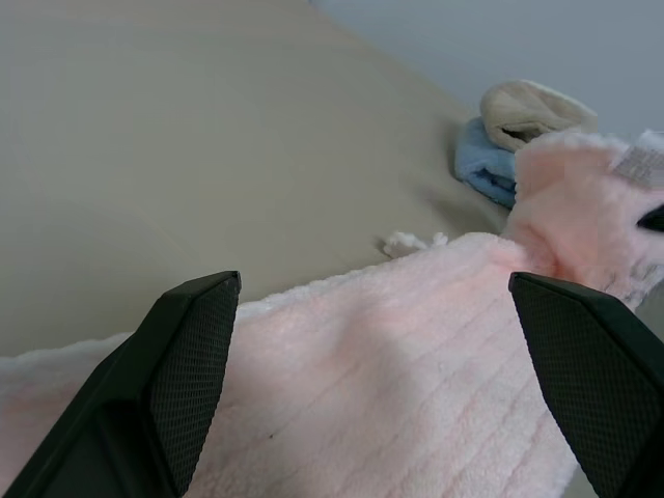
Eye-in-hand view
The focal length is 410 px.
Determine the distance from the spot at pixel (530, 176) to the blue cloth at (486, 167).
approx. 10.3 centimetres
Depth reading at the spot at pixel (531, 160)?
approx. 23.7 centimetres
What distance is the spot at pixel (552, 393) from the camera at?
approx. 8.6 centimetres
The blue cloth at (486, 167) is it farther from camera than the spot at pixel (648, 215)? (Y/N)
Y
delta depth the spot at pixel (530, 176) vs the spot at pixel (171, 246)?
approx. 7.4 centimetres
